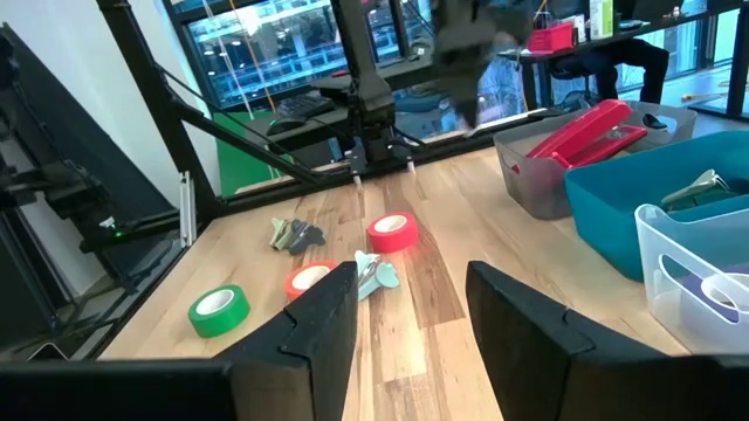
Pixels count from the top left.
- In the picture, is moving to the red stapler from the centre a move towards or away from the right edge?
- Towards.
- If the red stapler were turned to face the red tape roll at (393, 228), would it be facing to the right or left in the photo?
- Left.
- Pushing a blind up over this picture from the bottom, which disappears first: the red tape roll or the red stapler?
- The red tape roll.
